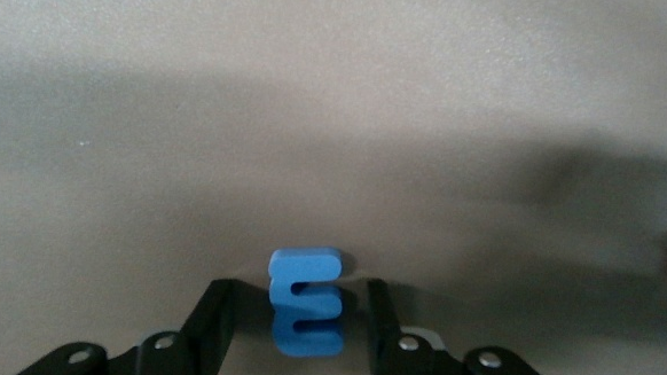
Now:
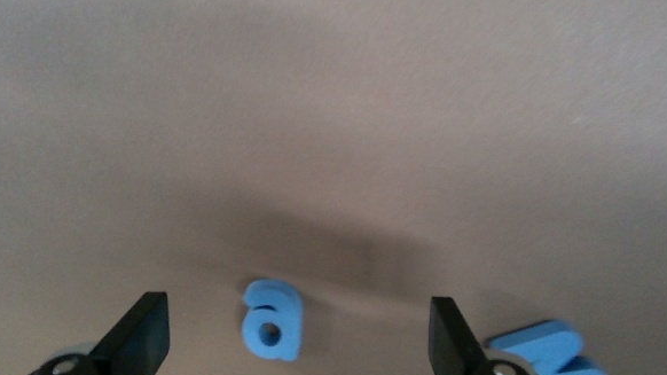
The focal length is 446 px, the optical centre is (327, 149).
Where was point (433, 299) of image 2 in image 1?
on the gripper
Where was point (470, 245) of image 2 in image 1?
[21, 303]
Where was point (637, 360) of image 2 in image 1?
out of view
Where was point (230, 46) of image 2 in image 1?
out of view
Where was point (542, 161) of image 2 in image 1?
[58, 196]
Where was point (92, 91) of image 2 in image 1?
out of view
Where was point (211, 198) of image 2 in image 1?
out of view
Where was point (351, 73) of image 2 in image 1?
out of view
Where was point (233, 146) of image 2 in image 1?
out of view
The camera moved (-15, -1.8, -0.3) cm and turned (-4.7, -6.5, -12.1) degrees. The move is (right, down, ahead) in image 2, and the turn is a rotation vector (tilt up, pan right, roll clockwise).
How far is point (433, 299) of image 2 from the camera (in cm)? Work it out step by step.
In image 1: it moves with the camera, so can't triangulate
Depth ≈ 14.5 cm
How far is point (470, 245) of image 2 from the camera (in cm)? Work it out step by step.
In image 1: (21, 303)
Lens distortion: small
Without the rotation = (21, 303) rotated by (4.7, 6.5, 12.1) degrees = (76, 198)
Disparity in x = 76 − 470 = -394 px
Pixels from centre = 76 − 327 = -251 px
Depth = (focal length × move right − pixels from centre × move ahead) / disparity = (446 × (-15) − (-251) × (-0.3)) / (-394) = (-6690 − 75.3) / (-394) = -6765.3 / (-394) = 17.2 cm
